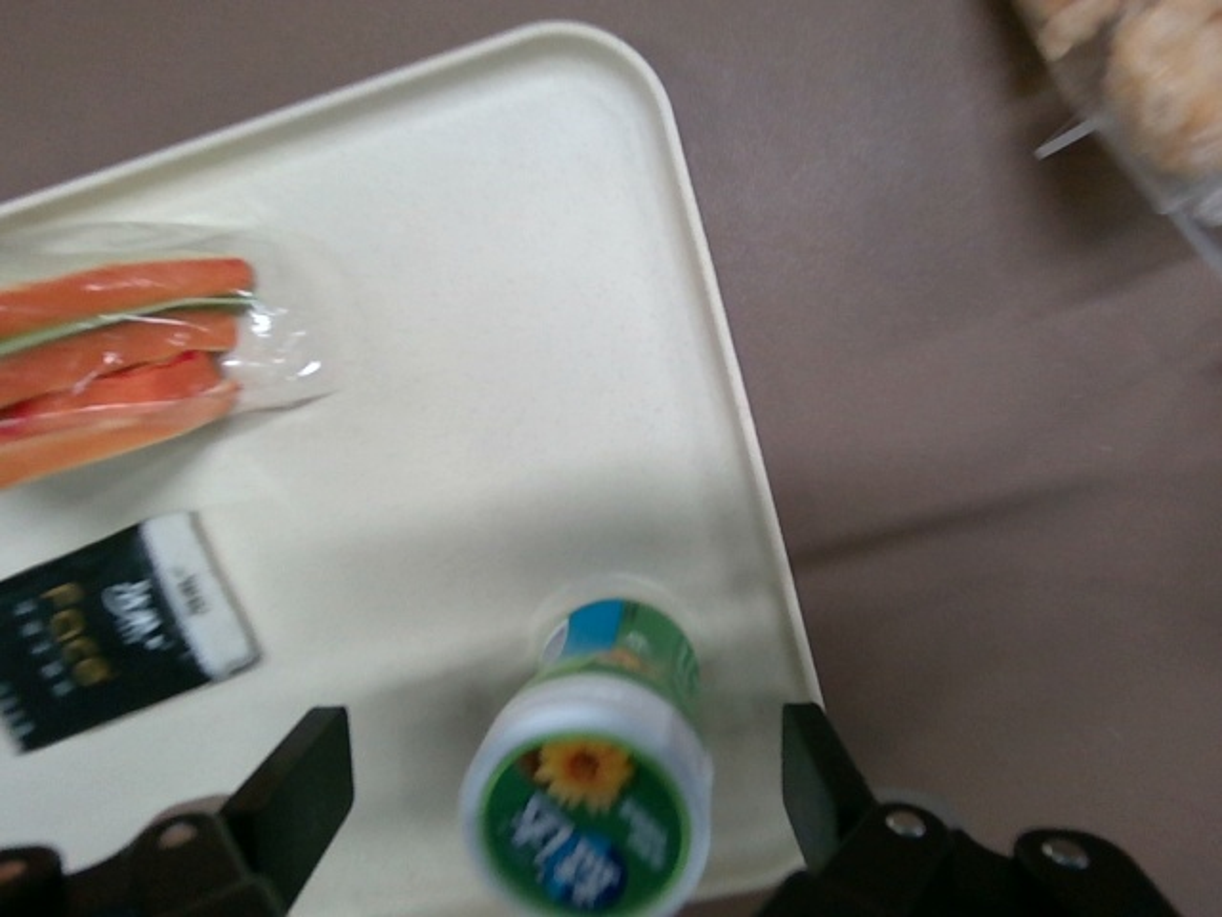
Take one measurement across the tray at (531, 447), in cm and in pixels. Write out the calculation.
Actual span ≈ 23.1 cm
Edges: (59, 477), (759, 464)
Apparent span = sqrt((759 - 59)^2 + (477 - 464)^2) = 700 px
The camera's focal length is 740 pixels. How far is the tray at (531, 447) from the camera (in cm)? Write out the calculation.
Depth = focal length * actual span / apparent span = 740 * 23.1 / 700 = 24.4 cm
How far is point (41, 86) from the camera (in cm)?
23.2
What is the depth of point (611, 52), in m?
0.209
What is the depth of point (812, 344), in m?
0.221
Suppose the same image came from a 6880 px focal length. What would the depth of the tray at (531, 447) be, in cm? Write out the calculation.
Depth = focal length * actual span / apparent span = 6880 * 23.1 / 700 = 227.0 cm
